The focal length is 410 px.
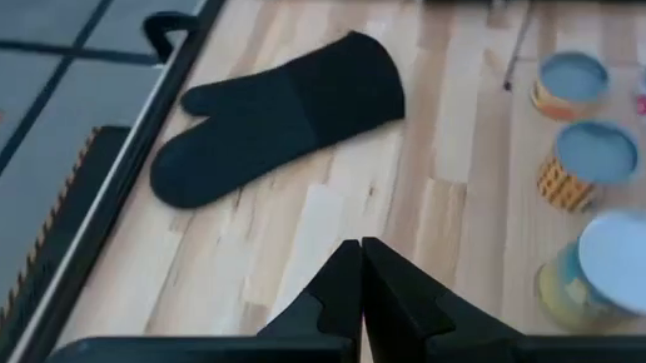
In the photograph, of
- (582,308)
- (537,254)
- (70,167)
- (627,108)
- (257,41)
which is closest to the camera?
(582,308)

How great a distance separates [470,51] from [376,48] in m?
0.125

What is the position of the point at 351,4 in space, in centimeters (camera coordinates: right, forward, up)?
(4.2, 61.4, 26.8)

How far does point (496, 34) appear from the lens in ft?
1.777

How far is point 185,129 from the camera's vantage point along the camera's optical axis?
0.546m

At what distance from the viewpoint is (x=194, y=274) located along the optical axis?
45.2cm

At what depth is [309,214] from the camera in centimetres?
46.4

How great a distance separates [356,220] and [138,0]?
2.291 meters

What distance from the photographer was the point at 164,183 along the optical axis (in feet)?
1.634

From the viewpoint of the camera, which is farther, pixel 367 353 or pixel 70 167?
pixel 70 167

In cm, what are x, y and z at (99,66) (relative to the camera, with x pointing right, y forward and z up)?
(-111.2, 200.0, 57.0)

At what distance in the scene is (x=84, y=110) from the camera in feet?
6.131

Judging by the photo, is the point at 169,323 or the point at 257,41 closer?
the point at 169,323

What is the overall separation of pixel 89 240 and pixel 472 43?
547 mm

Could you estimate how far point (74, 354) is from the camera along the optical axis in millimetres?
35

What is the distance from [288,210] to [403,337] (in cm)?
40.6

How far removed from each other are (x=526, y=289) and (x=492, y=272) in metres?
0.056

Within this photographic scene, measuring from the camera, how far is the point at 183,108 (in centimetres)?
55.4

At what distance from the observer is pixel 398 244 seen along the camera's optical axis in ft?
1.414

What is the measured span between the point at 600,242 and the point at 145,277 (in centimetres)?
43.7

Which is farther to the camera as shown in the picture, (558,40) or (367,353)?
(558,40)

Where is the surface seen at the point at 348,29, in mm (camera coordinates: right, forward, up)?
(37, 589, 220)

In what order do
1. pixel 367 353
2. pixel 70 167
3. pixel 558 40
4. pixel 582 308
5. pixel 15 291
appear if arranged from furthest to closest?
pixel 70 167, pixel 15 291, pixel 558 40, pixel 367 353, pixel 582 308
